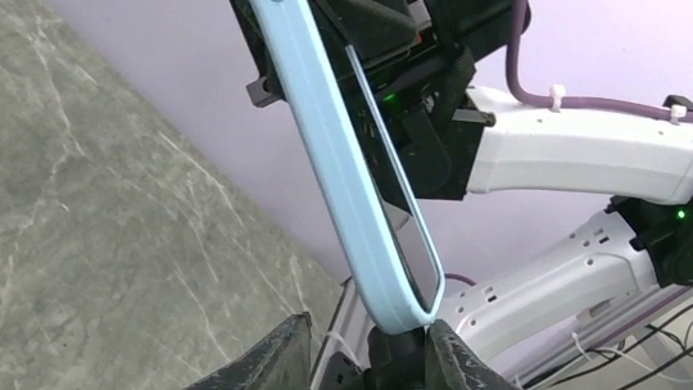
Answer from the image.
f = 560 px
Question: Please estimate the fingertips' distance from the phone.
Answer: 2.8 centimetres.

